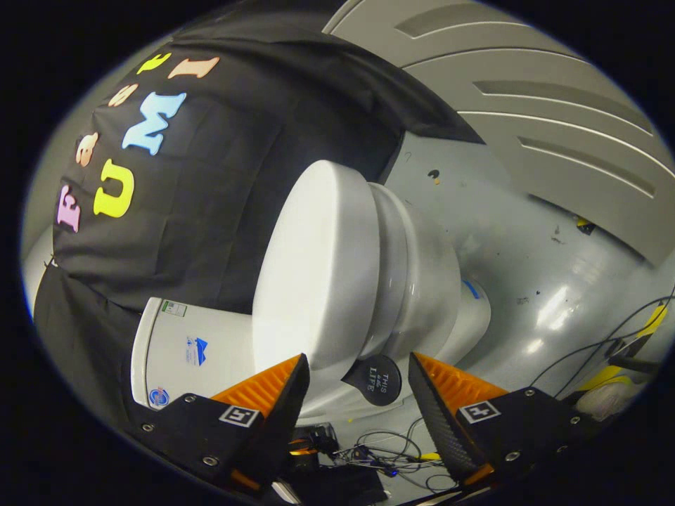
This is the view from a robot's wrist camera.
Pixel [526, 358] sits 29.7 cm from the camera.
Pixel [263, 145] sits 88.5 cm from the camera.
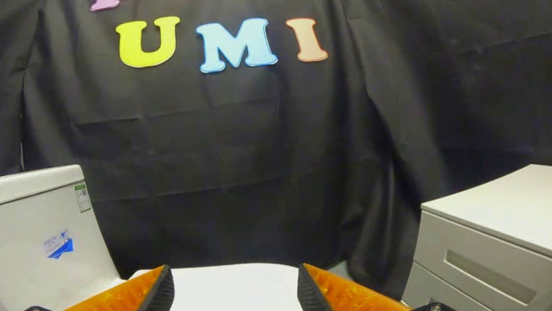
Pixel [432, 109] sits 90.6 cm from the camera.
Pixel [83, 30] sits 91.7 cm from the camera.
